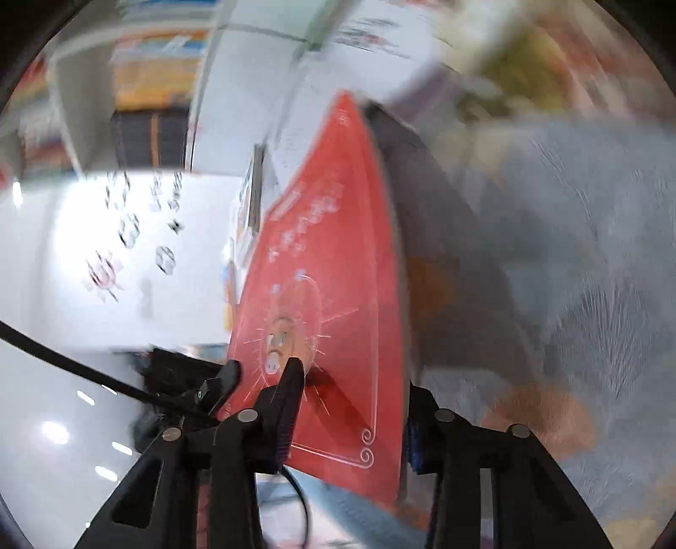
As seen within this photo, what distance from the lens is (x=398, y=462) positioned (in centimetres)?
7.3

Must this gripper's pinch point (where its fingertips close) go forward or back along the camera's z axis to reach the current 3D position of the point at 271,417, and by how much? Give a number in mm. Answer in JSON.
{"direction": "back", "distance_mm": 50}

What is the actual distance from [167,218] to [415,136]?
1937 millimetres

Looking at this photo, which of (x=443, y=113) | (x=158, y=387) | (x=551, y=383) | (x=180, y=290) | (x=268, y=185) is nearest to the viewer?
(x=551, y=383)

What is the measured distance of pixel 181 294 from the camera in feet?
4.983

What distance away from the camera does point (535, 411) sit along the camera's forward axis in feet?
0.224

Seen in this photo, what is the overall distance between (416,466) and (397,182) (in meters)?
0.130

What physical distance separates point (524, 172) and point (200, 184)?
6.841 feet

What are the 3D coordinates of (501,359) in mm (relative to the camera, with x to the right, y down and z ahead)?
(61, 24, 82)

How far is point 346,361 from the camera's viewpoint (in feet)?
0.342

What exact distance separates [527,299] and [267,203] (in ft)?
1.261

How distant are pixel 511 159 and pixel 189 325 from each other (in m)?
1.824

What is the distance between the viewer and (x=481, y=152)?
3.20 inches

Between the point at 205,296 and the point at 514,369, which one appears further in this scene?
the point at 205,296

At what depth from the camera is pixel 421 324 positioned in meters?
0.120

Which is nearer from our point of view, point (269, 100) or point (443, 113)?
point (443, 113)

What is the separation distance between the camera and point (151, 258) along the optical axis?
4.682ft

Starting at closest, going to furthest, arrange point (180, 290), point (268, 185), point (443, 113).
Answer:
point (443, 113)
point (268, 185)
point (180, 290)

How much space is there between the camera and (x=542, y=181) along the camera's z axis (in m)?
0.062

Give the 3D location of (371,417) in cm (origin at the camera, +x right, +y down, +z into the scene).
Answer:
(1.2, 4.4, 8.8)

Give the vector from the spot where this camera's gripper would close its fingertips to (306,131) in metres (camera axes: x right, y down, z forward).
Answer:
(-0.033, -0.199, 0.089)

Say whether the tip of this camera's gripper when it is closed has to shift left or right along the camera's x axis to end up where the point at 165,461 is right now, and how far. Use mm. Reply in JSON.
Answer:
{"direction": "left", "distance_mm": 52}

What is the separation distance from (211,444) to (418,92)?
0.180 m

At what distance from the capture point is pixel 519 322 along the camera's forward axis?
0.250 ft

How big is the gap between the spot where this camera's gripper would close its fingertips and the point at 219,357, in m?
1.918

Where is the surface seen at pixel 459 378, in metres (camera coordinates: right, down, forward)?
(0.052, 0.035, 0.100)
